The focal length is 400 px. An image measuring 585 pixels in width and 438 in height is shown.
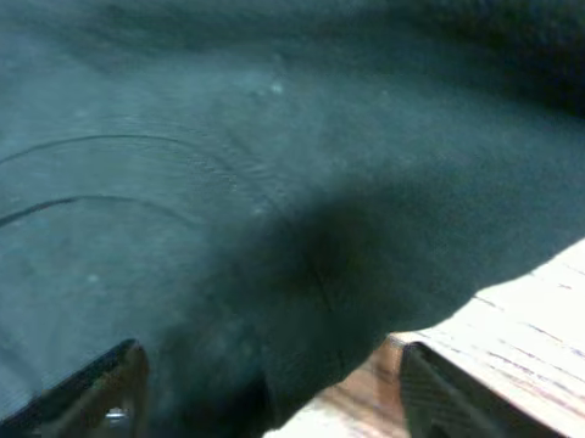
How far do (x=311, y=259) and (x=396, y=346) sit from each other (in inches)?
1.37

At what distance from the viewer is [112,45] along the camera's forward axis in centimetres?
13.7

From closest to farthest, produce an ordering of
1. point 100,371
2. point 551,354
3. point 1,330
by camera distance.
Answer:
1. point 100,371
2. point 551,354
3. point 1,330

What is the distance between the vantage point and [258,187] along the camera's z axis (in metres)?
0.126

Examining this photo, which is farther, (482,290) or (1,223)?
(1,223)

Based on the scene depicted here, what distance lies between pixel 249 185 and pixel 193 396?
67mm

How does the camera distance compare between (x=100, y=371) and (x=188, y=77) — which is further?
(x=188, y=77)

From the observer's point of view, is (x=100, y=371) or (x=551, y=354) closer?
(x=100, y=371)

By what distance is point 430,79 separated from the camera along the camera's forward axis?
11.8cm

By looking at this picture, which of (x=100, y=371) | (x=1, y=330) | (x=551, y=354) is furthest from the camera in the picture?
(x=1, y=330)

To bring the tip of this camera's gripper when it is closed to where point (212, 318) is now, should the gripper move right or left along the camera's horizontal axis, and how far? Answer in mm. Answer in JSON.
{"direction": "left", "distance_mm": 20}

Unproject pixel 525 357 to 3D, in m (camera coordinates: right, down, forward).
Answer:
(0.064, 0.038, 0.111)

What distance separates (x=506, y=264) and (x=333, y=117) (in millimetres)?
66

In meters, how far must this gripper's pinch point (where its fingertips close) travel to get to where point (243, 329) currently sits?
0.028

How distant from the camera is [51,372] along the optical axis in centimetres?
12.7

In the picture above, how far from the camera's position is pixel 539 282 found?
11.3 cm

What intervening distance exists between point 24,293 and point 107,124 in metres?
0.066

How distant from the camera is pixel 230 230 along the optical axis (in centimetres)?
12.6

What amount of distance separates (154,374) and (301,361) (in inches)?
1.83

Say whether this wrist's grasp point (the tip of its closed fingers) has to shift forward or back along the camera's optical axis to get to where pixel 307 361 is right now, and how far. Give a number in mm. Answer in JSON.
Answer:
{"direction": "forward", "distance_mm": 23}

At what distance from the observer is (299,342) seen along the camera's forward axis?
0.118 metres

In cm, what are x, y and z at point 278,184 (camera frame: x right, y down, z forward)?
(-0.5, -1.1, 12.5)

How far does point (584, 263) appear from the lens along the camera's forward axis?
0.112 meters

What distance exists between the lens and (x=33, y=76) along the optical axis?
0.471ft

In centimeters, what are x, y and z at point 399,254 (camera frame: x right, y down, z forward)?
(3.1, 1.1, 11.8)

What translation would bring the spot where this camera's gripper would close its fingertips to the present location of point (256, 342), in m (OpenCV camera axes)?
(-0.006, 0.003, 0.025)

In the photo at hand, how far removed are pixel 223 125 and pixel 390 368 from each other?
9.1 cm
